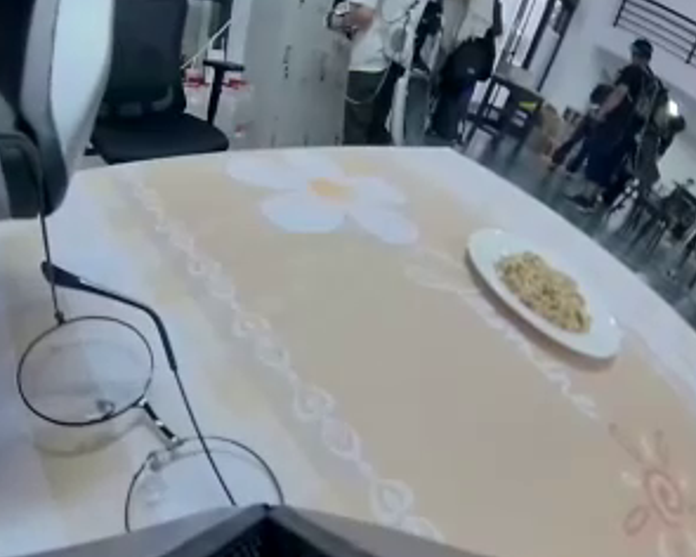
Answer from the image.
<question>Find a desk. Give the pixel, then the depth in inches. If it isn't there, say 'absent'.</question>
<answer>458,430, 6.3 in</answer>
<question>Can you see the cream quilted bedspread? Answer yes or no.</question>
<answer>No.</answer>
